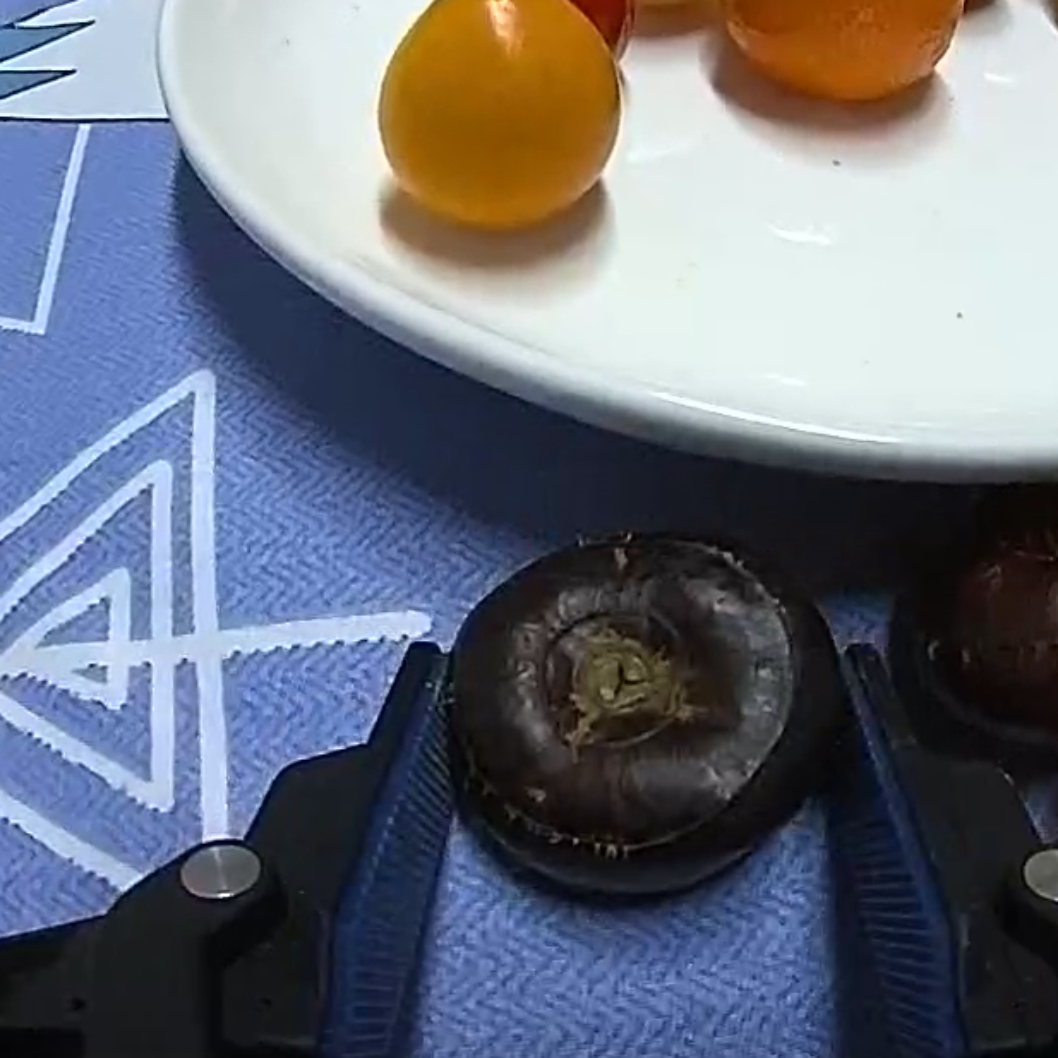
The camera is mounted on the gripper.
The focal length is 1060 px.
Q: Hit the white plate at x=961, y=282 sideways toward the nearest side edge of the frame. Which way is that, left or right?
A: Right.
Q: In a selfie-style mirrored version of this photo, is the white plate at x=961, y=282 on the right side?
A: No.
